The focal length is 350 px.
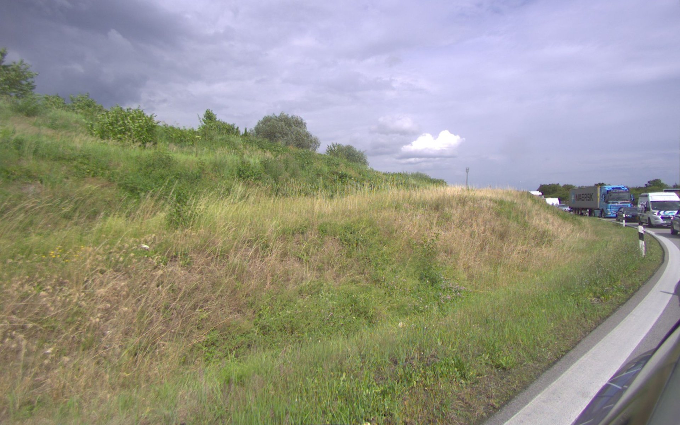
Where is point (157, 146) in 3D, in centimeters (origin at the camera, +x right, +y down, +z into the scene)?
(-706, -237, 1396)

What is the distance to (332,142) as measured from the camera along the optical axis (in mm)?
67532

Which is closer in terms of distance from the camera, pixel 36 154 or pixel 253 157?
pixel 36 154

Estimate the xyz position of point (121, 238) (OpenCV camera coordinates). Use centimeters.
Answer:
(-356, 48, 586)

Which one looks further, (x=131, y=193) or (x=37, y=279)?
(x=131, y=193)

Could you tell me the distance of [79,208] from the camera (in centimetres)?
879

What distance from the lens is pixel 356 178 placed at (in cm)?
2000

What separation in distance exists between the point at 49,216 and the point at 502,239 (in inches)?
535

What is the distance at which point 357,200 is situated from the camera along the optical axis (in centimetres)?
1149

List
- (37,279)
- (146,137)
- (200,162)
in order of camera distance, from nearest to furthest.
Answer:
(37,279) < (200,162) < (146,137)

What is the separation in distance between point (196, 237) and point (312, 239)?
2.34 m

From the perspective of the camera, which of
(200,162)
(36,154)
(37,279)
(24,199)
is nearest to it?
(37,279)

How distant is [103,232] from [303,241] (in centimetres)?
363

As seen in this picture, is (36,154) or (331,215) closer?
(331,215)

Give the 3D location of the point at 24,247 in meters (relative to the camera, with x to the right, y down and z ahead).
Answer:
(-4.38, 0.53, 4.94)

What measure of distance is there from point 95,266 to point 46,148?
825 centimetres

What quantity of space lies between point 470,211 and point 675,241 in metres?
10.5

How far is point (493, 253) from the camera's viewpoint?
11056 millimetres

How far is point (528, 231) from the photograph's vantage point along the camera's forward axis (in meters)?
15.0

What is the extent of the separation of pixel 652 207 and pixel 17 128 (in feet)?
125

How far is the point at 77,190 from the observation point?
9247 millimetres

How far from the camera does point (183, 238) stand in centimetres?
591

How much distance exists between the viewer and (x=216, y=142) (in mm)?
21666
